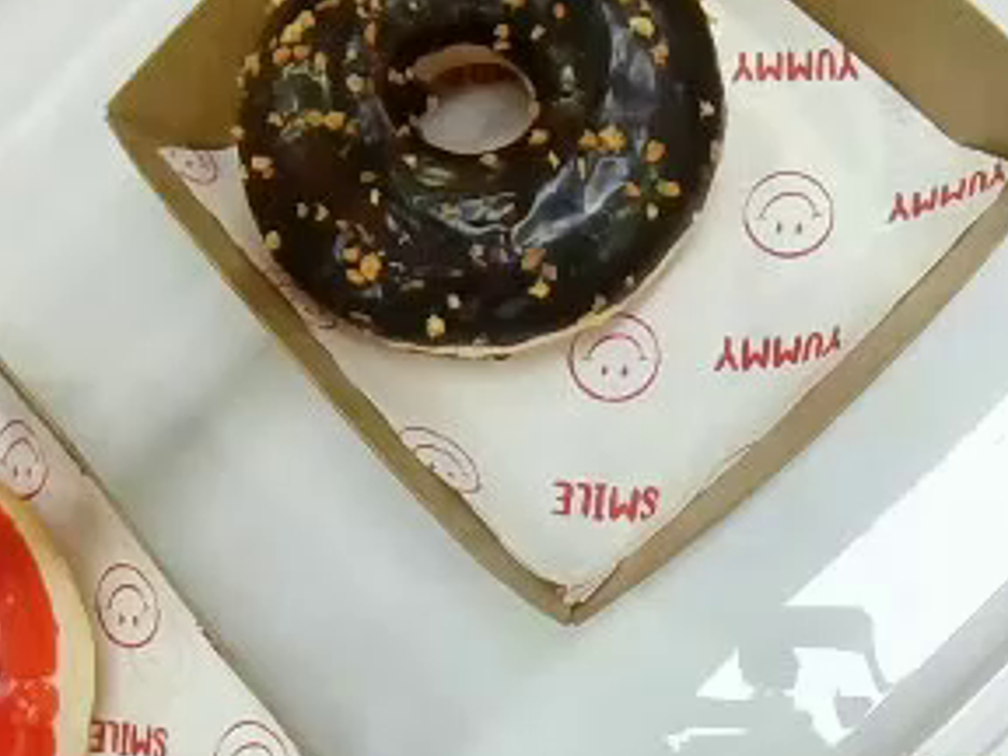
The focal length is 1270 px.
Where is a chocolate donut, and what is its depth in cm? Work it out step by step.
Position in the image: (439, 250)
Edges: (239, 122), (722, 122)
Apparent size = 722 - 239 = 483 px
Actual size ≈ 9.0 cm
Depth = focal length * actual size / apparent size = 1270 * 9.0 / 483 = 23.7 cm
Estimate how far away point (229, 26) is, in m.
0.244
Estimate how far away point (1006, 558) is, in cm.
22.3
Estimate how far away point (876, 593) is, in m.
0.228
